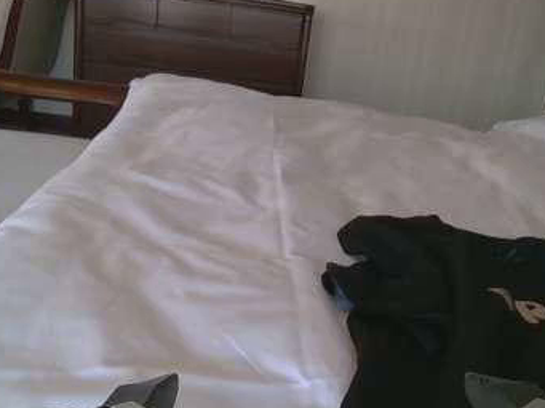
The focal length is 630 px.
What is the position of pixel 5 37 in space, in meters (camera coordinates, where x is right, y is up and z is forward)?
(-1.191, 0.740, 2.884)

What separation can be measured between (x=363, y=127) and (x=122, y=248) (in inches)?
34.77

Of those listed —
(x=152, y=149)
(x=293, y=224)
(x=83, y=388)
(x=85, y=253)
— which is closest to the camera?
(x=83, y=388)

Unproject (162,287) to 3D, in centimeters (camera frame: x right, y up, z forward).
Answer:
(-9.1, -6.9, 52.1)

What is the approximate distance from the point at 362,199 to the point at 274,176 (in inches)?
4.99

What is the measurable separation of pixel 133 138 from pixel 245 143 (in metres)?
0.185

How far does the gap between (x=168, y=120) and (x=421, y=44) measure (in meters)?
2.811

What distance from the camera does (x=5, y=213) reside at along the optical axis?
111.6cm

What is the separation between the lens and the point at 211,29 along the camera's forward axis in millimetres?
3167

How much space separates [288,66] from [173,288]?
282.1 centimetres

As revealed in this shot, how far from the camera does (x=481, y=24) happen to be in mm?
3694

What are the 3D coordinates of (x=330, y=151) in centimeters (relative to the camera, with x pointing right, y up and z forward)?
(10.3, 9.2, 112.7)

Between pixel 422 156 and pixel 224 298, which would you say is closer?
pixel 224 298

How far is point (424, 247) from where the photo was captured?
0.658m

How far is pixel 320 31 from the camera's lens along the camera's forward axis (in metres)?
3.663

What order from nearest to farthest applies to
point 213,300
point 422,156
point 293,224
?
point 213,300 → point 293,224 → point 422,156

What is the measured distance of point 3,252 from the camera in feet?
1.810

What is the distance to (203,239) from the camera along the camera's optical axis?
64.0 cm

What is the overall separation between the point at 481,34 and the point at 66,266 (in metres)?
3.620

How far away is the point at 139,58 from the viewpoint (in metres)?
3.188

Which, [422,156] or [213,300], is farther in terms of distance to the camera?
[422,156]

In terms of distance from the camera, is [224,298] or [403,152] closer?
[224,298]

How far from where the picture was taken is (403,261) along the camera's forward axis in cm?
63.4
